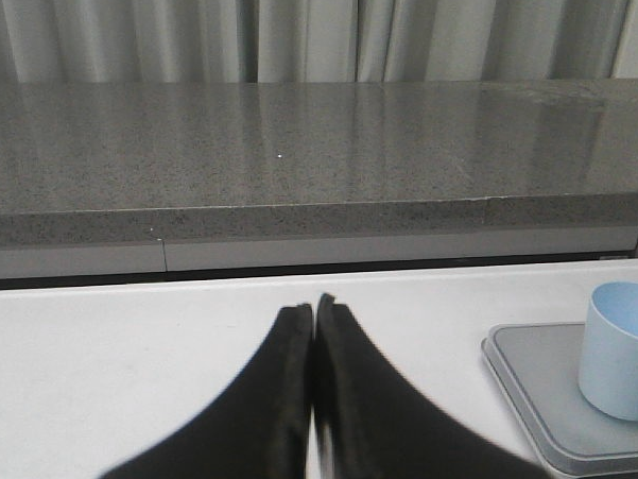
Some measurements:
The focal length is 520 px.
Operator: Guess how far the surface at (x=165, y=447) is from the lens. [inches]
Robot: 2.6 inches
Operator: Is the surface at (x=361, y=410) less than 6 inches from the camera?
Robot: yes
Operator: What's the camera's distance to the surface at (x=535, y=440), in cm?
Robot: 40.2 centimetres
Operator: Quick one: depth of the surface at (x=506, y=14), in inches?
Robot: 45.4 inches
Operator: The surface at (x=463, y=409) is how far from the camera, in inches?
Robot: 17.9 inches
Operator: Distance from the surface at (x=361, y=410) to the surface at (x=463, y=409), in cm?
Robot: 41.3 centimetres
